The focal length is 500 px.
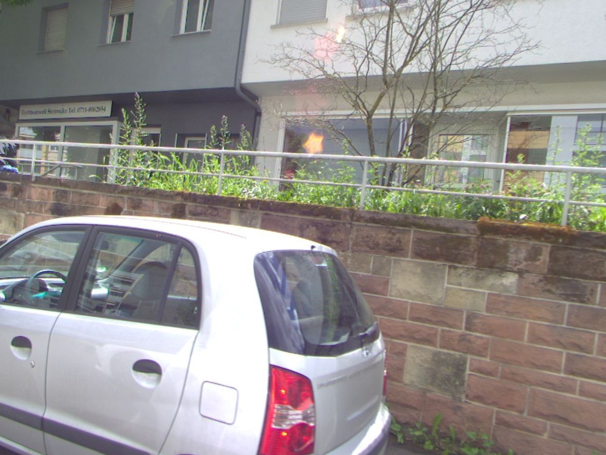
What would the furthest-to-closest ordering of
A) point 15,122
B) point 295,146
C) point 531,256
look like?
point 15,122, point 295,146, point 531,256

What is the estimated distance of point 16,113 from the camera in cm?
1552

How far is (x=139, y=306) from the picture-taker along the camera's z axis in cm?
399

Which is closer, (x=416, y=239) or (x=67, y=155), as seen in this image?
(x=416, y=239)

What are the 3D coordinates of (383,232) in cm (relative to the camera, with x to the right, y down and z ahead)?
(64, 4, 416)

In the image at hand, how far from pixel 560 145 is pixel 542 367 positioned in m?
1.64

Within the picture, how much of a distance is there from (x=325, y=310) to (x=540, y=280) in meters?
1.59

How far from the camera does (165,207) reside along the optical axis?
17.0 feet

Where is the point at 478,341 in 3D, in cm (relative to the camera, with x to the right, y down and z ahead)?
(128, 81, 379)

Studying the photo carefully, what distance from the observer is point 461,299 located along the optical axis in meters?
3.88

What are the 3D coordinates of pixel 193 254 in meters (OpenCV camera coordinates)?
(-0.52, 0.12, 2.34)

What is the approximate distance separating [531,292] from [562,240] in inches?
15.6

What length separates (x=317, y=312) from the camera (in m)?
3.05

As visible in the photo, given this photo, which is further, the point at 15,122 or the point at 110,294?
the point at 15,122

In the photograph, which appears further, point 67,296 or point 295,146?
point 295,146

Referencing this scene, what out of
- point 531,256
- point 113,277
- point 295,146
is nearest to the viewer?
point 531,256

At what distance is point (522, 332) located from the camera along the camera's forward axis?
3682 millimetres

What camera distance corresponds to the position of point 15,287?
10.4ft

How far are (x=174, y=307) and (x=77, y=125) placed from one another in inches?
461

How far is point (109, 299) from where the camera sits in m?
3.82

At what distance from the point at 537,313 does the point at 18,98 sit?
14.8 meters

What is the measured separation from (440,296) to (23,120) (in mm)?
14625

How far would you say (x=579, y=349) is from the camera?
3529 millimetres
